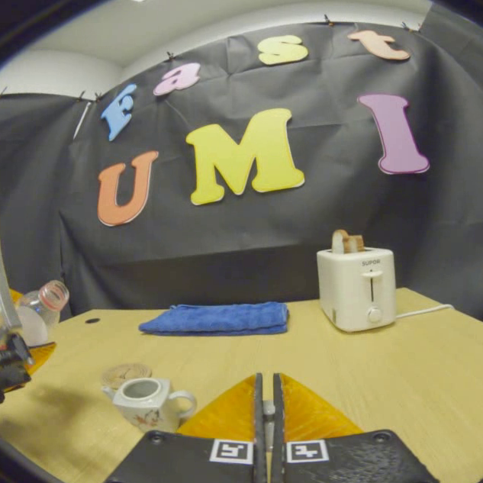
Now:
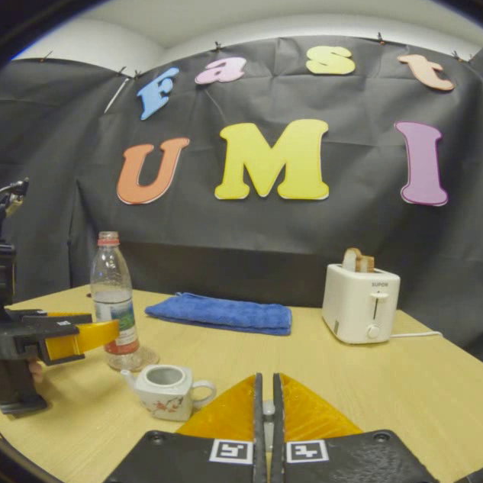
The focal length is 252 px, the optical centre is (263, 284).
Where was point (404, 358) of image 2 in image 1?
[414, 338]
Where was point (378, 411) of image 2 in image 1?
[385, 401]
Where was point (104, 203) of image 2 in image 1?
[88, 229]
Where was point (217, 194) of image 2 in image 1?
[194, 200]
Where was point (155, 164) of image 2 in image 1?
[129, 182]
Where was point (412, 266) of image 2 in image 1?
[408, 239]
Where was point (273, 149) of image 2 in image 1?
[241, 146]
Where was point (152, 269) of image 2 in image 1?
[145, 287]
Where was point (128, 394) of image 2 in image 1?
[113, 410]
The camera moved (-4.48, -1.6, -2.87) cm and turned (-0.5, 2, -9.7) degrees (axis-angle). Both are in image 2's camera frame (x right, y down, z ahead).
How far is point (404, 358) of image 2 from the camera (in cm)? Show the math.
In image 1: (414, 338)
Lens distortion: too large to triangulate
Estimated depth ≈ 42.1 cm
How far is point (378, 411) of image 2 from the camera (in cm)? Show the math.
In image 1: (385, 401)
Lens distortion: too large to triangulate
Estimated depth ≈ 26.1 cm
